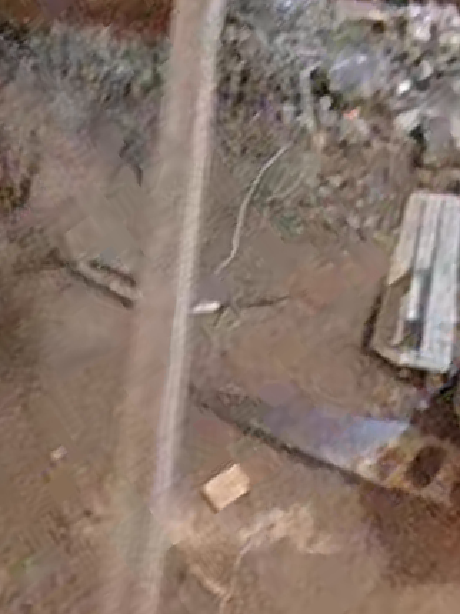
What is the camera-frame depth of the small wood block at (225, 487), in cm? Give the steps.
Edges: (207, 501), (247, 474)
Actual size parallel to the image plane ≈ 6.6 cm
Size in pixels = √((247 - 207)² + (501 - 474)²) = 48 px
Focal length ≈ 920 px
Distance = focal length · actual size / size in pixels = 920 · 6.6 / 48 = 126.5 cm
